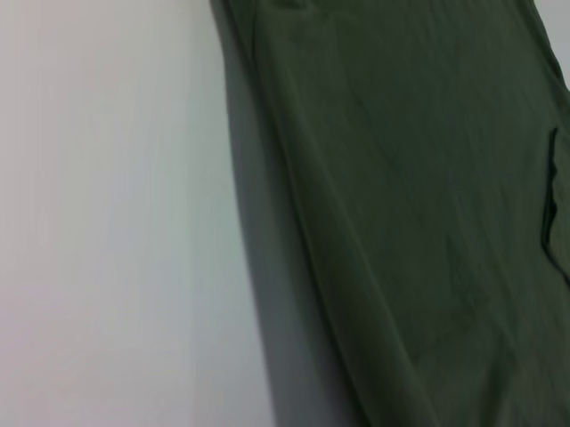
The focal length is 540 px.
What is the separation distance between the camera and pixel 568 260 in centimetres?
43.1

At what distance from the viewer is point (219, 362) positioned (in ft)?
0.62

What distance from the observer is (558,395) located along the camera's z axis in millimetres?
346

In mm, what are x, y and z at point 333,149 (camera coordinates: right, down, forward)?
(28, -34, 273)

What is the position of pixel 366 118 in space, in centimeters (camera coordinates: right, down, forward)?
(4.9, -5.6, 30.6)

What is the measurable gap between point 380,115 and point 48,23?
0.19m

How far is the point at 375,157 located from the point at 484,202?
0.11 m

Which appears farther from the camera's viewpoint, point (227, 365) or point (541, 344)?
point (541, 344)

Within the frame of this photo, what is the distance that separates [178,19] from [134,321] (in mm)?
133

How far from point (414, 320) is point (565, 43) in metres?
0.59

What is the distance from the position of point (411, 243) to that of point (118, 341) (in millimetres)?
173

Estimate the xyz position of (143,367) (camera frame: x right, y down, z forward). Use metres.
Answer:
(-0.042, 0.047, 0.171)

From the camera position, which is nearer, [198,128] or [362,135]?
[198,128]

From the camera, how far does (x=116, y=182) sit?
18.7 cm

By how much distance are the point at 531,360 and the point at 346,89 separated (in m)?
0.20

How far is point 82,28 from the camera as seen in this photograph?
0.653 feet

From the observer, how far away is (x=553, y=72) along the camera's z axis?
0.60 meters

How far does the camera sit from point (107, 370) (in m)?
0.16

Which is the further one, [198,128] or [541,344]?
[541,344]

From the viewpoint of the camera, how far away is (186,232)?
19.9cm

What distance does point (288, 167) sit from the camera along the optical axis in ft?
0.81

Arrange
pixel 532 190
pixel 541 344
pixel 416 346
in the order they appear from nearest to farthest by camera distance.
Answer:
pixel 416 346
pixel 541 344
pixel 532 190

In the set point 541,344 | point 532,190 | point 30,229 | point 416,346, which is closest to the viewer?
point 30,229
